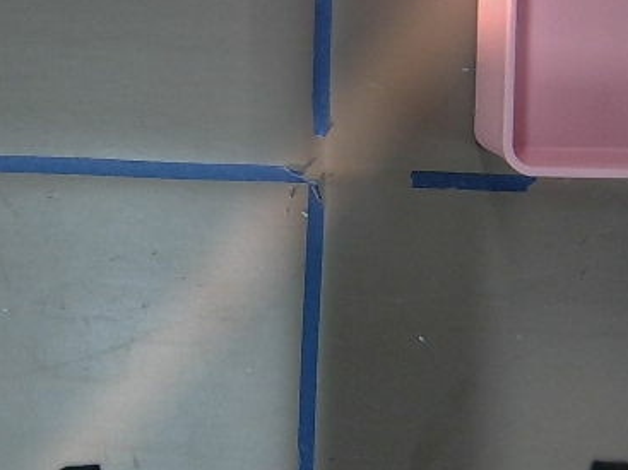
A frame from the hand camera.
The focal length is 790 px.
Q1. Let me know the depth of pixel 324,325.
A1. Around 48.4 centimeters

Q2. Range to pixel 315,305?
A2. Around 48.2 centimeters

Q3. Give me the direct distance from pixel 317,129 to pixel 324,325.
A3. Around 11.9 centimeters

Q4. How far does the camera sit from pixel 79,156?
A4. Around 46.6 centimeters

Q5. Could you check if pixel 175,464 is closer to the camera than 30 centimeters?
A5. No

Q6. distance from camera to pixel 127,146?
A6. Around 46.6 centimeters

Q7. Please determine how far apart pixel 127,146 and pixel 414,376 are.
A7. Around 22.2 centimeters

